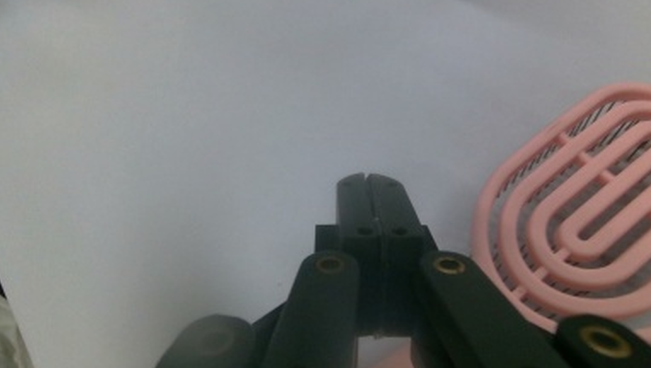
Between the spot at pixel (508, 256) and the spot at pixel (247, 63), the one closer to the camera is the spot at pixel (508, 256).
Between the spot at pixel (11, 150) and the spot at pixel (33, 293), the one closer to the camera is the spot at pixel (33, 293).
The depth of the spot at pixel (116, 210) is 19.7 cm.
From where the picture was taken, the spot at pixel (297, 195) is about 18.2 cm away.
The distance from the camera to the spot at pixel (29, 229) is 20.2 cm.
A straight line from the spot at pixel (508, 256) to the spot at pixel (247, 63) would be 17.7 cm long.
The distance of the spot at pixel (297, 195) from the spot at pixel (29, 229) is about 14.8 cm.
